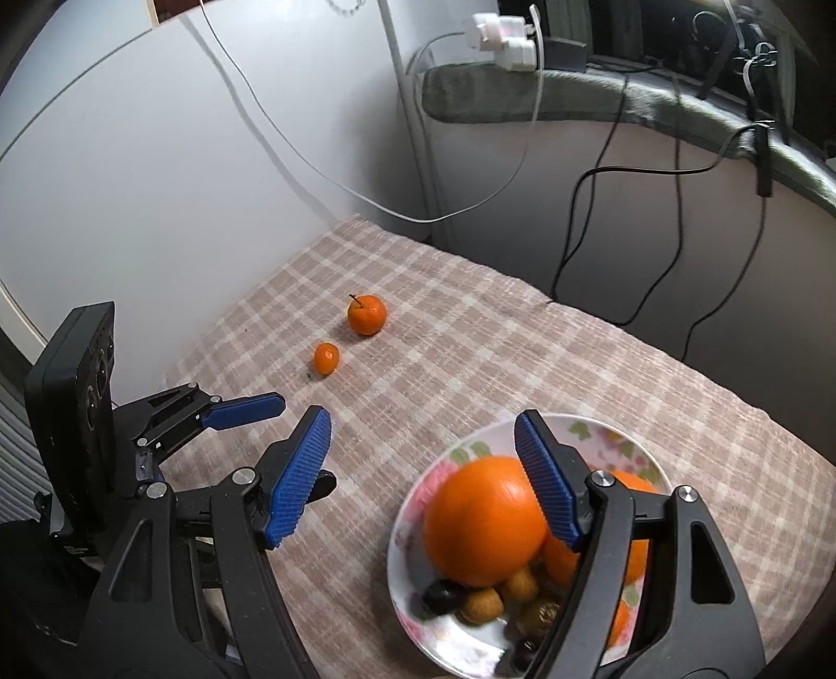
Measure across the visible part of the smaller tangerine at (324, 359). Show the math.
True span ≈ 3.0 cm
Edge pixels: (319, 374), (332, 343)
Apparent span = sqrt((332 - 319)^2 + (374 - 343)^2) = 34 px
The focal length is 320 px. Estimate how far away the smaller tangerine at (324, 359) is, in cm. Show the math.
Depth = focal length * true span / apparent span = 320 * 3.0 / 34 = 28.2 cm
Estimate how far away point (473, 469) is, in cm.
14.5
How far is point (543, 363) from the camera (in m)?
0.248
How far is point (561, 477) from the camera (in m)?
0.074
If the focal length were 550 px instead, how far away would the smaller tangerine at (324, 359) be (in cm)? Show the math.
Depth = focal length * true span / apparent span = 550 * 3.0 / 34 = 48.5 cm
